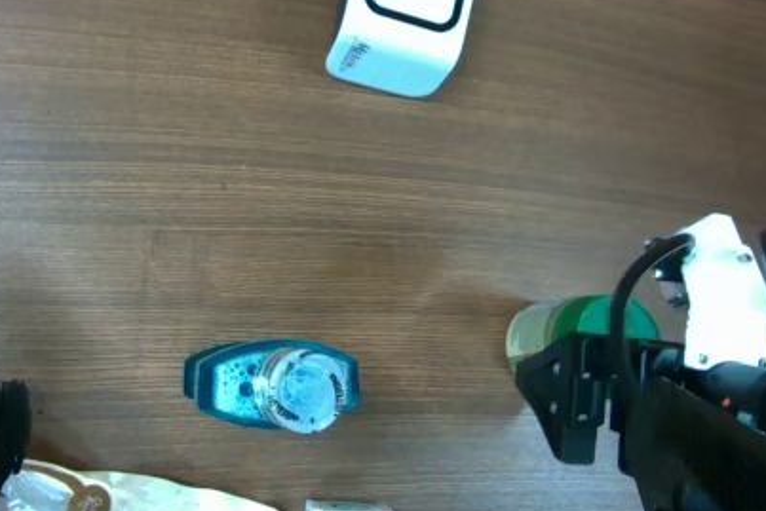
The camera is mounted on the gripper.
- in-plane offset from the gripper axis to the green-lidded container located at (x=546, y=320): Right 150 millimeters; down 183 millimeters.
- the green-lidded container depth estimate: 410 millimeters.
